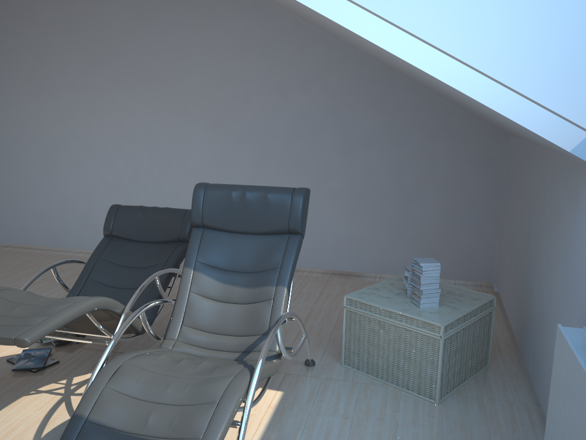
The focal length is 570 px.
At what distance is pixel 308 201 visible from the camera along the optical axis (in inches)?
139

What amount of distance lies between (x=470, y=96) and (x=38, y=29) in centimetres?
531

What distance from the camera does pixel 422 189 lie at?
561 cm

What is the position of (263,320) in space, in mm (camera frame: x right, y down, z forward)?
(-169, 571, 3228)

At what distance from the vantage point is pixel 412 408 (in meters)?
3.37

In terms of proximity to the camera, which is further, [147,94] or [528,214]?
[147,94]

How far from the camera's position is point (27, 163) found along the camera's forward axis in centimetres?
657

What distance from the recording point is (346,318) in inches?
150

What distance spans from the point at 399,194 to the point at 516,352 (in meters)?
2.03

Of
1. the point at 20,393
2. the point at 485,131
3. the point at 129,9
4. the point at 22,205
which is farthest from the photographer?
the point at 22,205

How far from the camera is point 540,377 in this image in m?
3.42

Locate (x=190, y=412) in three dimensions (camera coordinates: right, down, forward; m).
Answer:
(-0.43, 0.81, 2.38)

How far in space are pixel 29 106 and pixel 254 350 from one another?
4.73 m

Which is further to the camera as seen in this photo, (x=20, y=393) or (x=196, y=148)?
(x=196, y=148)

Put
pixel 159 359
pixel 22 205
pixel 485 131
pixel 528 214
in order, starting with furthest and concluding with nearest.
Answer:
pixel 22 205
pixel 485 131
pixel 528 214
pixel 159 359

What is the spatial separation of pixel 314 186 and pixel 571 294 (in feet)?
10.8

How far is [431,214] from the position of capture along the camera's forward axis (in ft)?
18.5

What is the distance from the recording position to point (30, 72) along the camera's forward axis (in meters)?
6.33

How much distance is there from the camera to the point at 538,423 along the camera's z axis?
323 centimetres

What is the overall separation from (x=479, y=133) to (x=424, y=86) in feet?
2.60

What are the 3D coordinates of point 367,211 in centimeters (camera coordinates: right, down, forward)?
(76, -9, 577)

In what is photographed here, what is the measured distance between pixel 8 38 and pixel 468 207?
5.30 meters
